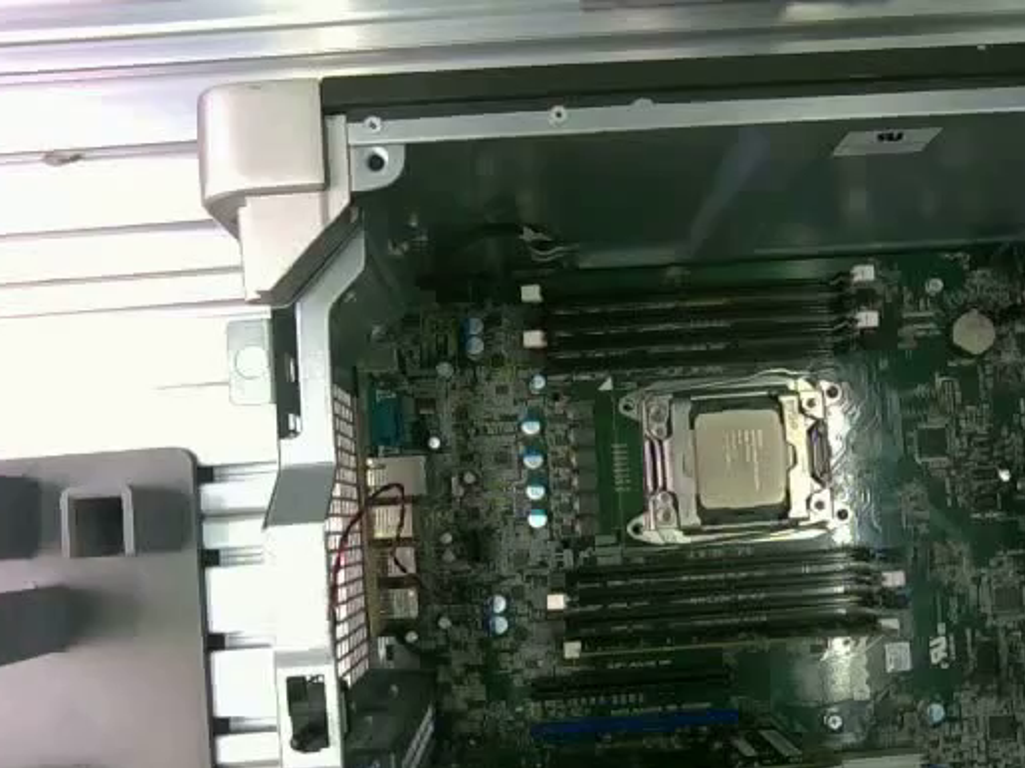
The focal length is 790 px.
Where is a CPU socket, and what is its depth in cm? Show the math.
Pixel: (735, 448)
Edge pixels: (643, 465), (828, 453)
Span in pixels = √((828 − 643)² + (465 − 453)²) = 185 px
Real span ≈ 8.4 cm
Distance = focal length × real span / span in pixels = 790 × 8.4 / 185 = 35.9 cm
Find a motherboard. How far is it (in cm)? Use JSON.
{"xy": [703, 536], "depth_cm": 35.5}
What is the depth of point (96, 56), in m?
0.38
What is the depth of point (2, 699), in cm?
36.0
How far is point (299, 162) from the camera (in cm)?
20.9
